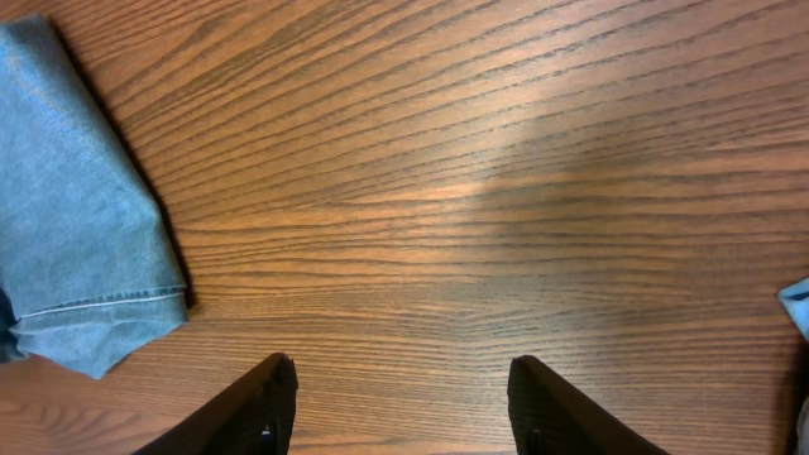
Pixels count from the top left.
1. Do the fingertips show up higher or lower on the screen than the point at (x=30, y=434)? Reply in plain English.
In the photo, the fingertips appear higher than the point at (x=30, y=434).
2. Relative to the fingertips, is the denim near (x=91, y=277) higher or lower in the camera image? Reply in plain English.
The denim near (x=91, y=277) is higher in the camera image.
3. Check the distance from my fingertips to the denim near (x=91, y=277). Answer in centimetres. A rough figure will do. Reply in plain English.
33 cm away.
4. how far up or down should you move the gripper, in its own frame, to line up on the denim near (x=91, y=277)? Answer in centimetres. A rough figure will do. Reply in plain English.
You'd move 10 cm down.
